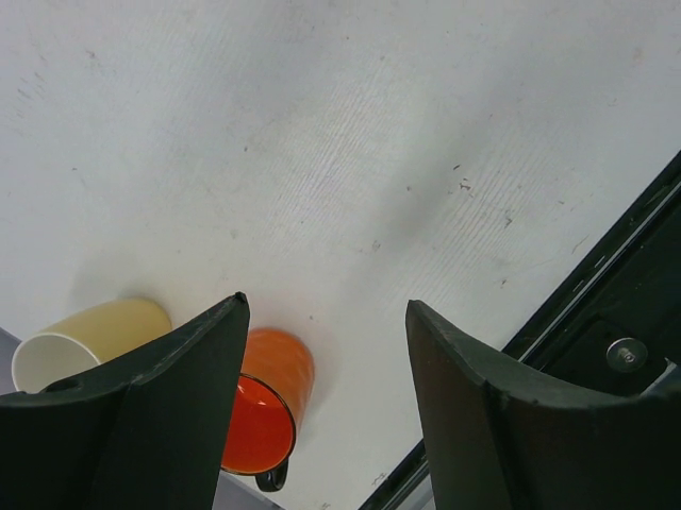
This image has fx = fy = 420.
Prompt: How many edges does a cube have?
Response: Twelve edges

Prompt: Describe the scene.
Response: A scuffed, whitish flat surface fills most of the view, with a pale yellow cup and an orange cup lying on their sides near the lower left. Two dark gripper fingers reach in from the bottom of the picture. Along the right side, past the edge of the surface, there is a black structure with a round metal fitting.

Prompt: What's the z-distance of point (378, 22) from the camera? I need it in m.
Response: 0.298 m

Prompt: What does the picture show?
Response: It shows a robot gripper's view of two cups lying on their sides on a worn, whitish surface.

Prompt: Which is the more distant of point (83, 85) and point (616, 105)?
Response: point (83, 85)

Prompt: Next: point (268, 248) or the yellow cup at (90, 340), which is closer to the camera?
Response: the yellow cup at (90, 340)

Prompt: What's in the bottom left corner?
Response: It's a black gripper finger.

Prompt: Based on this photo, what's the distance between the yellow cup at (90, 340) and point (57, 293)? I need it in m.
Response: 0.141 m

